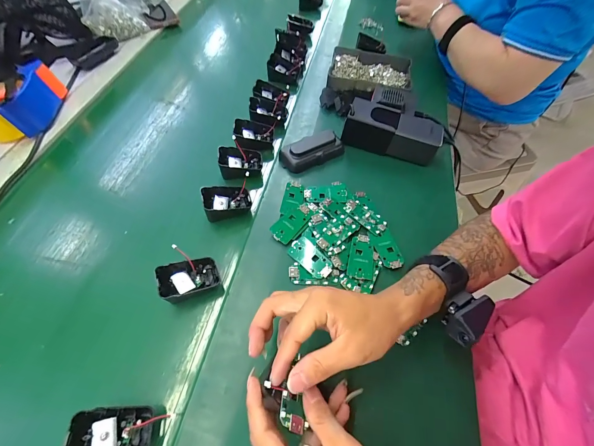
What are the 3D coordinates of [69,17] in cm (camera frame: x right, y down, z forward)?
(-53.3, -48.0, 67.1)

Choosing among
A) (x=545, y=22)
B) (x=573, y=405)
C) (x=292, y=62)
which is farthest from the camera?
(x=292, y=62)

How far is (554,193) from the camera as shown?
29.1cm

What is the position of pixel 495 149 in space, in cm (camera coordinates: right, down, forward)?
(49.6, -18.3, 71.6)

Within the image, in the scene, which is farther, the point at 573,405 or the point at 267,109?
the point at 267,109

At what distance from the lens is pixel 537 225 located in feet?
1.00

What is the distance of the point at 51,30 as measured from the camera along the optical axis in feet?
2.24

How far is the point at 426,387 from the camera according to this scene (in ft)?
1.02

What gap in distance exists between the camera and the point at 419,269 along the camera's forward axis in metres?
0.31

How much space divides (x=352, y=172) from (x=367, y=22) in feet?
1.69

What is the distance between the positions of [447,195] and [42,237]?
69.4cm

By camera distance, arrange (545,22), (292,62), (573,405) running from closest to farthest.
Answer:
(573,405) < (545,22) < (292,62)

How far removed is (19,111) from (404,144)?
652 mm

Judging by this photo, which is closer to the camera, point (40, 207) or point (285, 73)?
point (40, 207)

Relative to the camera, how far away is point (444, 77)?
0.76m

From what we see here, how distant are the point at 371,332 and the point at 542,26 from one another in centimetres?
60.2

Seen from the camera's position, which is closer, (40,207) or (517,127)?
(40,207)

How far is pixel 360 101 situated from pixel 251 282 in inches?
13.60

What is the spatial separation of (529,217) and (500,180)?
65.4 centimetres

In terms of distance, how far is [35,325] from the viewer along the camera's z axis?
1.568 ft

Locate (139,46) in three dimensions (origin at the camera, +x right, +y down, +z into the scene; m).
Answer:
(-0.398, -0.445, 0.725)

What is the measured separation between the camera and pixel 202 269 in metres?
0.36

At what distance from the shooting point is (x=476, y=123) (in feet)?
2.23
